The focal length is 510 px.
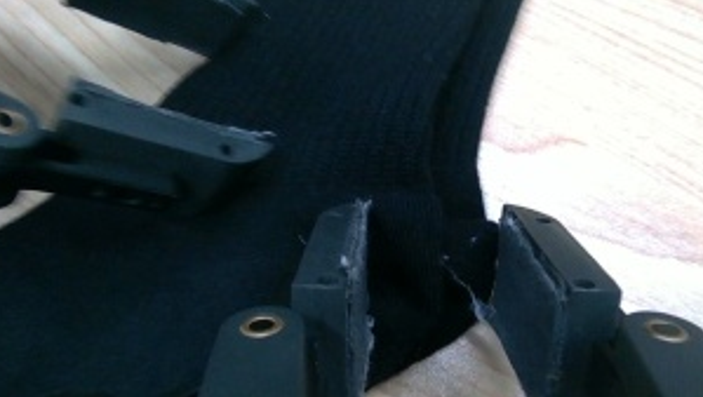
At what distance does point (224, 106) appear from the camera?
5.14 inches

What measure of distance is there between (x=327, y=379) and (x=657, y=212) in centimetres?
9.0

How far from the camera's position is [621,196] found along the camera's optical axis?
0.12m

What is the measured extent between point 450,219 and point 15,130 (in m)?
0.07

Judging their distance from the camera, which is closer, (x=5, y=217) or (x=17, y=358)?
(x=17, y=358)

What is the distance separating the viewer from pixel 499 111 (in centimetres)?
13.5

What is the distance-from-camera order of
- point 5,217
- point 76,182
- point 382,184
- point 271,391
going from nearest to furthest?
point 271,391 < point 76,182 < point 382,184 < point 5,217

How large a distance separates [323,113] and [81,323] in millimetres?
67

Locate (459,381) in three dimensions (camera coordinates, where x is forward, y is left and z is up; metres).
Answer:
(0.101, -0.022, -0.038)

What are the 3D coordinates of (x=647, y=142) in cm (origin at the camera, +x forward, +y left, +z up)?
(12.5, -7.5, 1.4)

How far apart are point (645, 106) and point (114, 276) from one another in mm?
134

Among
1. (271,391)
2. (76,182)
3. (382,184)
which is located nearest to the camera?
(271,391)

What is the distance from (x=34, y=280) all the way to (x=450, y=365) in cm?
8.5

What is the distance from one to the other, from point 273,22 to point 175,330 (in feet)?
0.30

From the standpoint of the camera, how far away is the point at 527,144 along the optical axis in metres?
0.13

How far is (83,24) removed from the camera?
16.6 centimetres

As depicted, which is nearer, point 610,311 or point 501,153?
point 610,311

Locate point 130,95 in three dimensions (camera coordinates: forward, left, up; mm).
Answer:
(150, 61, 29)

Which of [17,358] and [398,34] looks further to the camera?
[398,34]

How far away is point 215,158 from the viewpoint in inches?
3.62

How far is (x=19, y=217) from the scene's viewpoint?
0.12 m

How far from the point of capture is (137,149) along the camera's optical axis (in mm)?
87

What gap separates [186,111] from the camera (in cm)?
13.1
